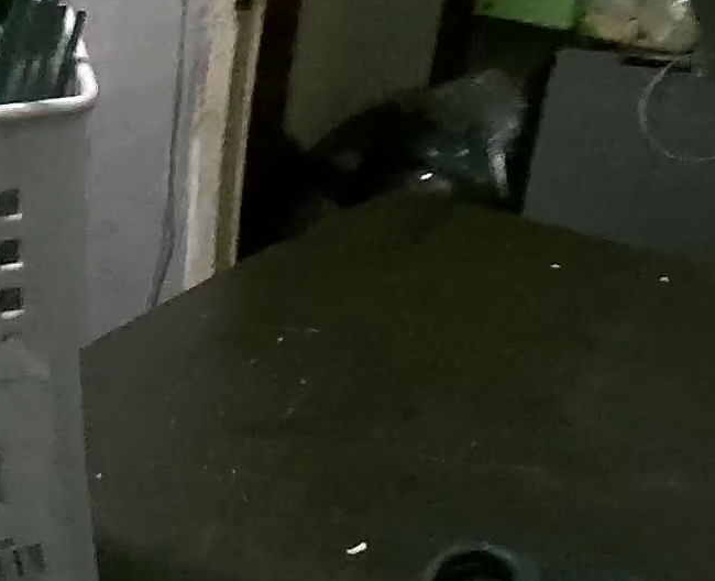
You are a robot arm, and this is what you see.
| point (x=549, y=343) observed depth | 43.1 cm |
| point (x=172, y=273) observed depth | 114.1 cm |
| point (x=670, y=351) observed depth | 43.9 cm |
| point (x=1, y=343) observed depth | 16.0 cm |
